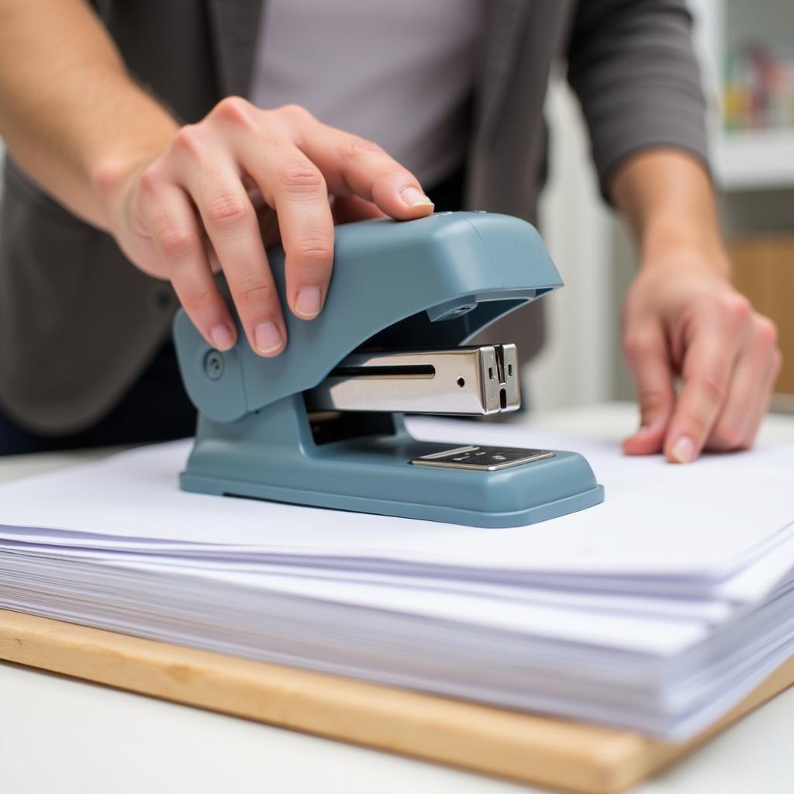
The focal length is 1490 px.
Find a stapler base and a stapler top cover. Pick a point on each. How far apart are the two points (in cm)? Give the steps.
Stapler base: at (378, 474), depth: about 54.3 cm
Stapler top cover: at (377, 301), depth: about 53.5 cm
Difference across the image: about 6.3 cm
Depth difference = 54.3 - 53.5 = 0.8 cm
Straight-line distance = sqrt(difference across the image^2 + depth difference^2) = sqrt(6.3^2 + 0.8^2) = 6.4 cm
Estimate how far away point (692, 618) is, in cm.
42.1
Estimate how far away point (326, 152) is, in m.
0.584
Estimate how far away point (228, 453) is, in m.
0.596
